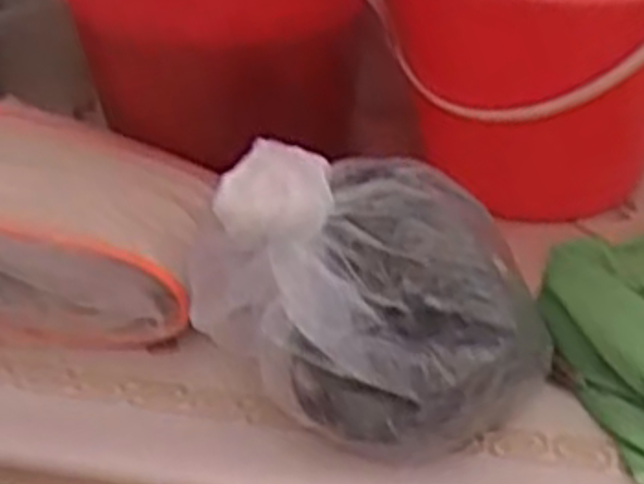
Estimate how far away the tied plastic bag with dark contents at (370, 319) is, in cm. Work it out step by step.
Opposite edges: (191, 321), (543, 321)
Actual size ≈ 15.1 cm
Size in the image = 543 - 191 = 352 px
Focal length ≈ 1090 px
Distance = focal length × actual size / size in the image = 1090 × 15.1 / 352 = 46.8 cm
